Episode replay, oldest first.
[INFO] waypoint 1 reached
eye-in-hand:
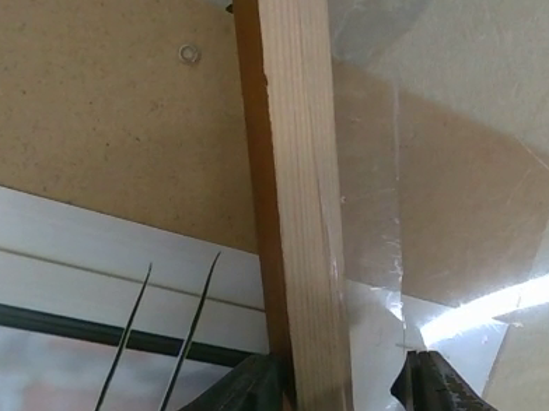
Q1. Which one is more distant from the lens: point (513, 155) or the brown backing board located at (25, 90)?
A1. Point (513, 155).

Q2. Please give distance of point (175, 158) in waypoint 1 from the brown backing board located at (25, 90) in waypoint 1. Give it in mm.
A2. About 32mm.

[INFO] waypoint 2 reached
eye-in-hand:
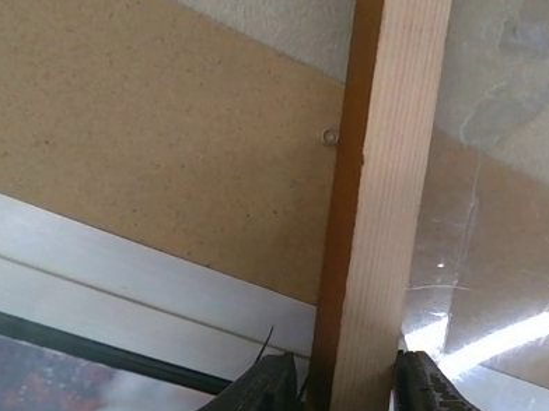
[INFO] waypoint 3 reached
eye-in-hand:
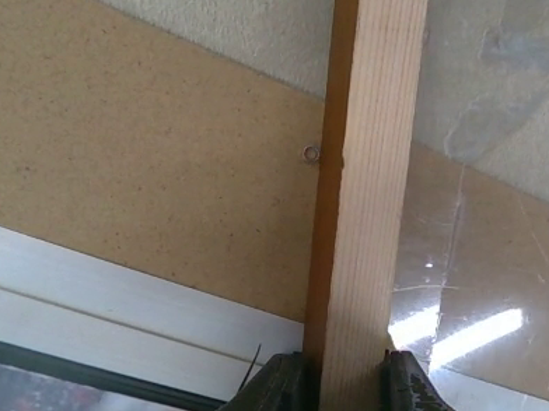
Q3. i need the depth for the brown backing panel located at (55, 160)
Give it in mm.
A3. About 137mm.

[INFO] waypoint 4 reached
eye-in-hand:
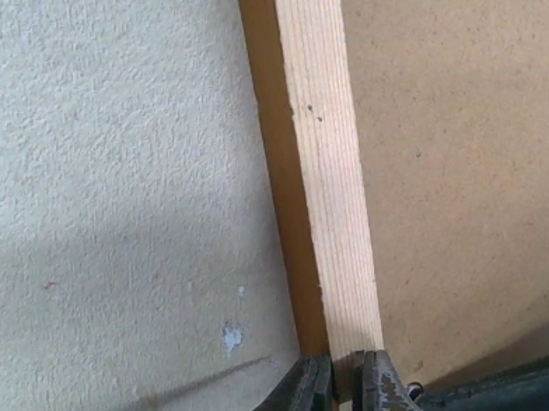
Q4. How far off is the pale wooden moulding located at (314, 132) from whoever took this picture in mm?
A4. About 131mm.

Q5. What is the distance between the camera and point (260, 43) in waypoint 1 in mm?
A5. About 129mm.

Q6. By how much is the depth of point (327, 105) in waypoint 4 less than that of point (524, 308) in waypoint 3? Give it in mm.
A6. 28mm.

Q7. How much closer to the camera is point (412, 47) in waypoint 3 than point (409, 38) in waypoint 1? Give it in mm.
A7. 36mm.

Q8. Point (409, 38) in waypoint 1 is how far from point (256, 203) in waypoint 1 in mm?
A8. About 60mm.

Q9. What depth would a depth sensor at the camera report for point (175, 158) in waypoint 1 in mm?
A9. About 144mm.

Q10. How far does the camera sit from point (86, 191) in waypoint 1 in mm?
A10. About 140mm.

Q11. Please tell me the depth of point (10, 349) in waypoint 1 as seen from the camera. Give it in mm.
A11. About 139mm.

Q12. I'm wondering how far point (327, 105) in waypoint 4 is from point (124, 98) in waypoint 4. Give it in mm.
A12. About 42mm.

